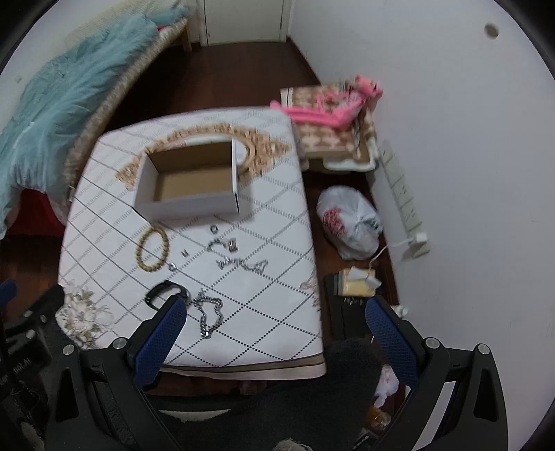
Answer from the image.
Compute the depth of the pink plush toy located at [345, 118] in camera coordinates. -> Around 27.0 inches
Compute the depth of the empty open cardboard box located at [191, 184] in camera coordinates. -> Around 15.0 inches
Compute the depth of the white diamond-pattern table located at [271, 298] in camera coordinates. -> Around 12.7 inches
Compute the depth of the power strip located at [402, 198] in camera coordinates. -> Around 24.9 inches
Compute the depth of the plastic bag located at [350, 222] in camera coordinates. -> Around 26.4 inches
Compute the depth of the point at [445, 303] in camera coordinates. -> Around 17.7 inches
